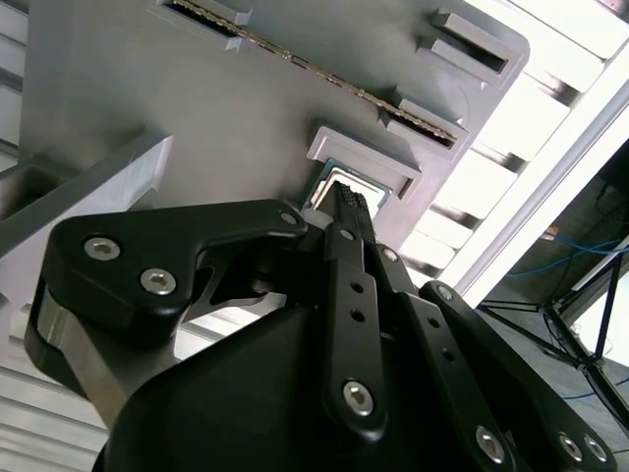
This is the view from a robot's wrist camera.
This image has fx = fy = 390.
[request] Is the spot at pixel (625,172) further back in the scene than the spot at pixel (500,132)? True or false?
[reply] True.
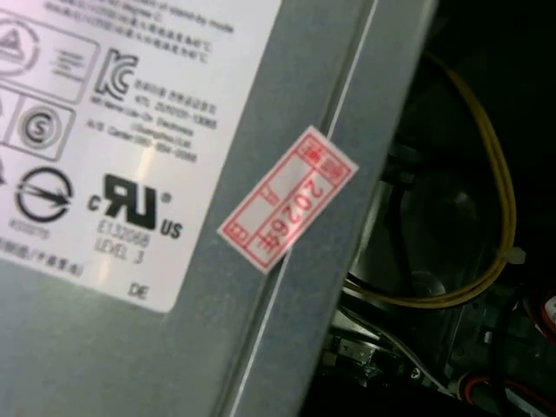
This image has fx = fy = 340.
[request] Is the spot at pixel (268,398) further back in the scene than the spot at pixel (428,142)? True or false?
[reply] False.
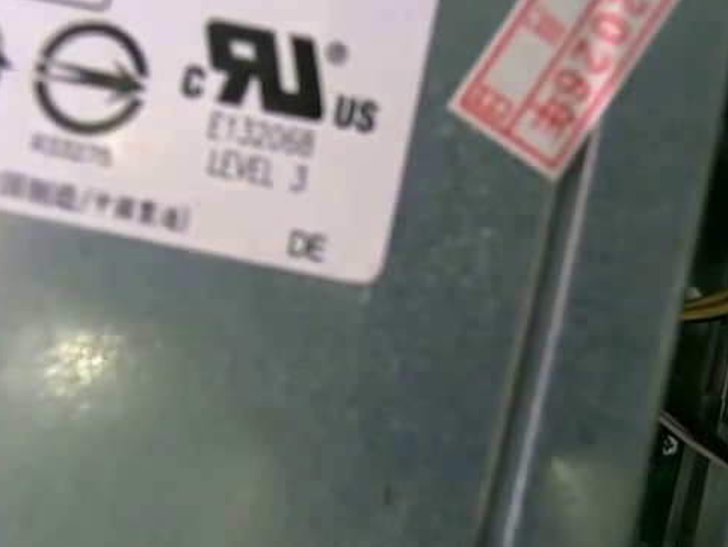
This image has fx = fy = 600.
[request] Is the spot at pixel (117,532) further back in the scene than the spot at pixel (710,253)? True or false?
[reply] False.
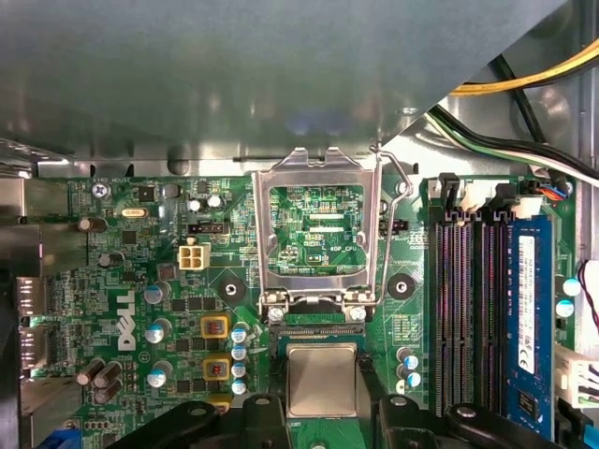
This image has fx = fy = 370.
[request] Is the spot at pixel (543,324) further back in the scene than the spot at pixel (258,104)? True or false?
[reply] True.
